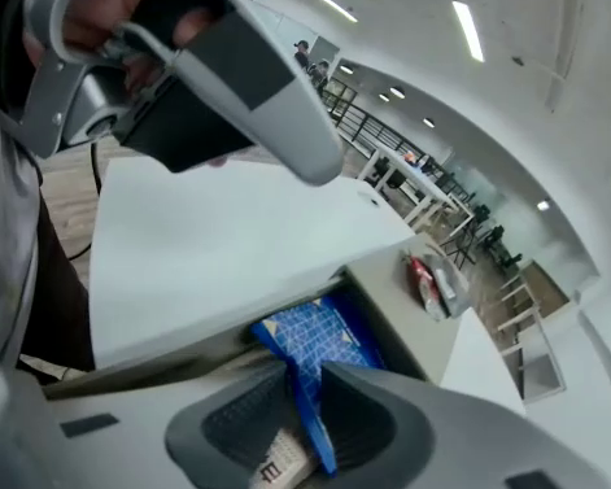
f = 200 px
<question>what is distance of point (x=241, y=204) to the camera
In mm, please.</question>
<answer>Estimated at 249 millimeters.</answer>
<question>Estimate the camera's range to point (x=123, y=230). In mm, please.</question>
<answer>It's roughly 145 millimeters from the lens.</answer>
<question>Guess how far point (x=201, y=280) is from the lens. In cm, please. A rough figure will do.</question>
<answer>Close to 15 centimeters.</answer>
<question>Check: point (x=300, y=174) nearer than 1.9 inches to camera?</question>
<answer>no</answer>
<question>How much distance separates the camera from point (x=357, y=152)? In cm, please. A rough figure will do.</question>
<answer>It's roughly 472 centimeters from the lens.</answer>
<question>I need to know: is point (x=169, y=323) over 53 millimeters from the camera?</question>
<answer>yes</answer>
